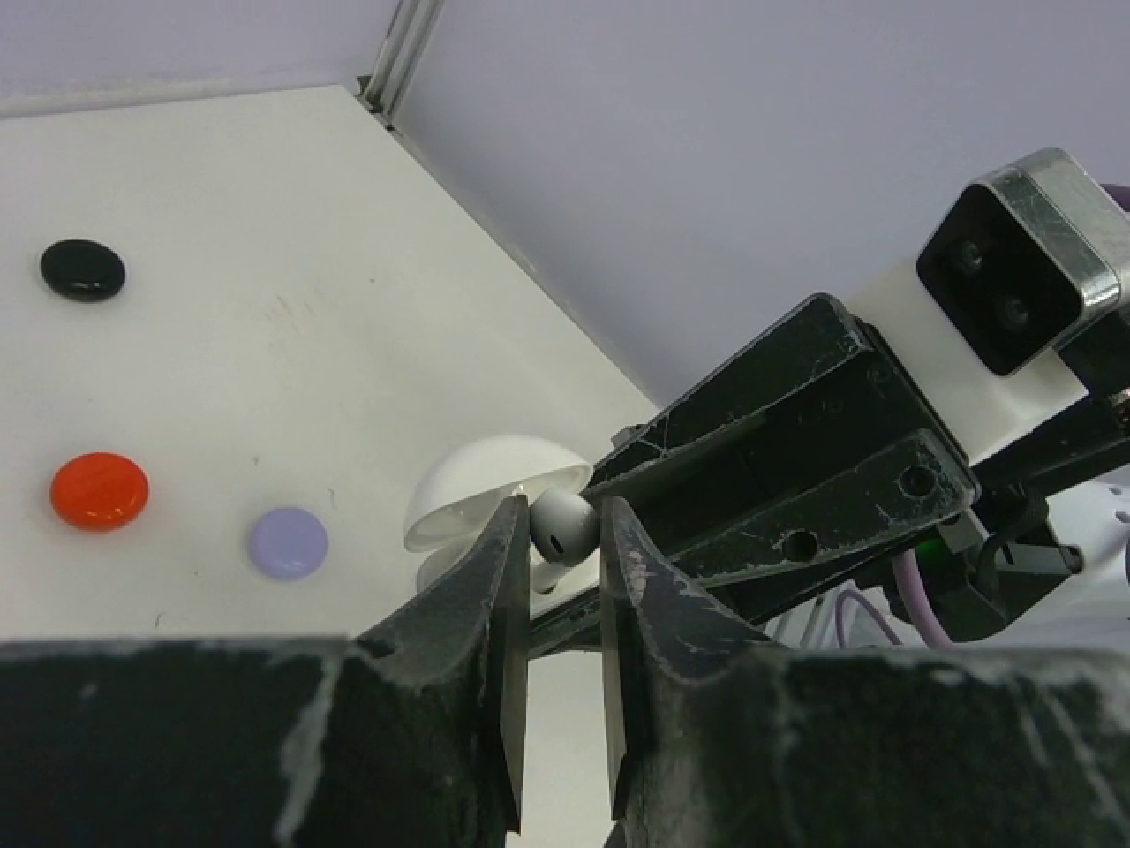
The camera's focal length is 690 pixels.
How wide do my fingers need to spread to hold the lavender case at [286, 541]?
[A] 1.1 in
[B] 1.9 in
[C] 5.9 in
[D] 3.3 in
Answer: B
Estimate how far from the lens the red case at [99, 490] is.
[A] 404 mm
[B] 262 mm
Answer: A
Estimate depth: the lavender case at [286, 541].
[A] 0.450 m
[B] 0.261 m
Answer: A
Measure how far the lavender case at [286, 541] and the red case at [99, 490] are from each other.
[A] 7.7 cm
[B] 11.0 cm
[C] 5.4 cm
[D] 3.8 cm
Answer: B
